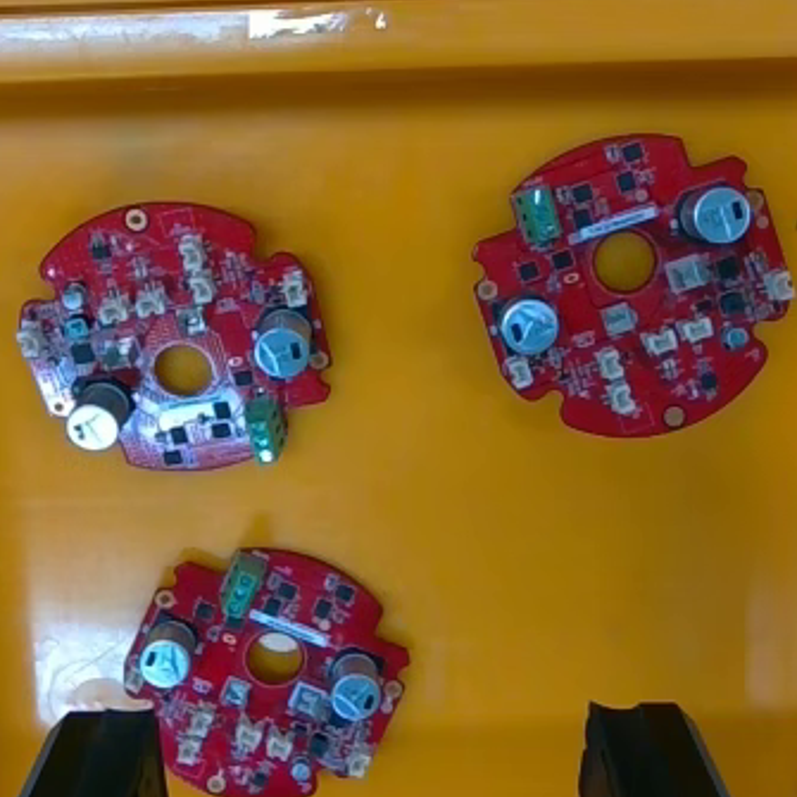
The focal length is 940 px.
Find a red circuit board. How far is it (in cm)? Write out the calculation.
Pixel: (205, 660)
Edge pixels: (144, 621), (381, 731)
Apparent span = √((381 − 144)² + (731 − 621)²) = 261 px
True span ≈ 8.9 cm
Distance = focal length × true span ÷ apparent span = 940 × 8.9 ÷ 261 = 32.1 cm
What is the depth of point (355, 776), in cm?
32.1
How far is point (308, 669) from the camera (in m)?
0.319
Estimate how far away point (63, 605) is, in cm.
32.0
